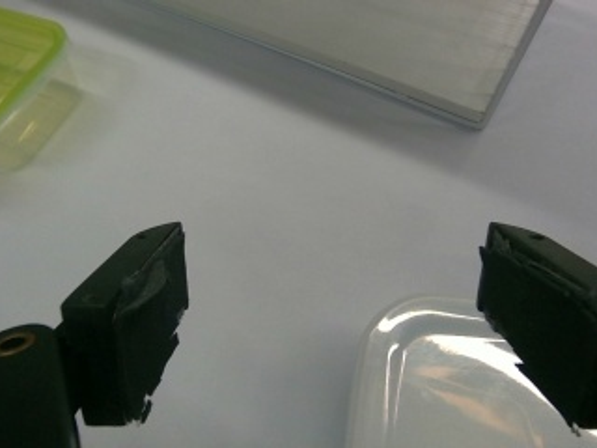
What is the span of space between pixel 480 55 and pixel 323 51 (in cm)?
11.1

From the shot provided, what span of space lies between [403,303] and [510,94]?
175 mm

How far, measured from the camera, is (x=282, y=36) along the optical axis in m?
0.309

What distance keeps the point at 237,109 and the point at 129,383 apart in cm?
25.2

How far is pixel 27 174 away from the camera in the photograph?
10.92 inches

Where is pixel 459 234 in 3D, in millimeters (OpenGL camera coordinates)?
(96, -6, -240)

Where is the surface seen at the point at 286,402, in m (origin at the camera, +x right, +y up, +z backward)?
(-0.006, -0.090, -0.204)

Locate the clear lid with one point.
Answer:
(452, 392)

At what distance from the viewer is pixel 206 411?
204 millimetres

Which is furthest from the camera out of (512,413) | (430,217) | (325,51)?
(325,51)

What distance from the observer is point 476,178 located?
25.6 centimetres

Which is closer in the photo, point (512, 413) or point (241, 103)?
point (512, 413)

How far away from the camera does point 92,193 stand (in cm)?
26.8

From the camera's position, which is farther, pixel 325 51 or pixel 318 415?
pixel 325 51

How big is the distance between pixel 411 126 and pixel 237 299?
0.537ft

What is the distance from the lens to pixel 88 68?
32.2 cm

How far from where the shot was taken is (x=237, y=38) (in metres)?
0.327

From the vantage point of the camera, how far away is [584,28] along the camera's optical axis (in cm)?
30.8
